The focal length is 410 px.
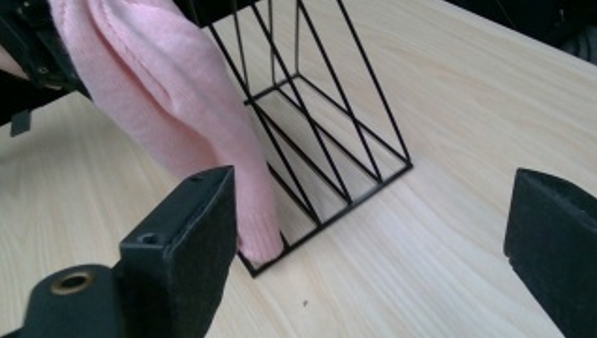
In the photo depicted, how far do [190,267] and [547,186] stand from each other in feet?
0.23

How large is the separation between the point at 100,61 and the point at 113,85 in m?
0.01

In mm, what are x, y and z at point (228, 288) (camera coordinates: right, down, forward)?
(-52, 89, 313)

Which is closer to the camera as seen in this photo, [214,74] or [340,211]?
[214,74]

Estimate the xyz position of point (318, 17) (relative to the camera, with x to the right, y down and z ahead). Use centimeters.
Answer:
(2.7, -20.3, 54.3)

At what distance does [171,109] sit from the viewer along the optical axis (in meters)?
0.23

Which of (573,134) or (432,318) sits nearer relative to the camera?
(432,318)

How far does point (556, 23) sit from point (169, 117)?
60.29 inches

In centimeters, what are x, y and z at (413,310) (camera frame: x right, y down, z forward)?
(7.7, 9.5, 26.9)

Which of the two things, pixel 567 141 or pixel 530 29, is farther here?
pixel 530 29

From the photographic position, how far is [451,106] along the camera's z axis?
0.38 m

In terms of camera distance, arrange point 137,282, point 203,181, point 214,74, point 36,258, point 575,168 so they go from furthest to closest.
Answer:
point 36,258 → point 575,168 → point 214,74 → point 203,181 → point 137,282

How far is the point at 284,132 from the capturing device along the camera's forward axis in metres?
0.41

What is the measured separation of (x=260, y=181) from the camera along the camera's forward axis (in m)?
0.27

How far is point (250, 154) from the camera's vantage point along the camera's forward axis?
259mm

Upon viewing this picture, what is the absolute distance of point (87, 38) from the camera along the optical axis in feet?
0.69

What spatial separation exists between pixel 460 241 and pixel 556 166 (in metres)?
0.11

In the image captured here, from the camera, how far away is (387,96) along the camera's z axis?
0.41m

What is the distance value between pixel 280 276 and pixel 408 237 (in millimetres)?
100

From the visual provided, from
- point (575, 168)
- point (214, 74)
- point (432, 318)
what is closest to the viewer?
point (214, 74)

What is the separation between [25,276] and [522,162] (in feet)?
1.41

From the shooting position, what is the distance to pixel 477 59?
0.42m

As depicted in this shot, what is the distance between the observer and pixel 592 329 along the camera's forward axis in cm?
6.7
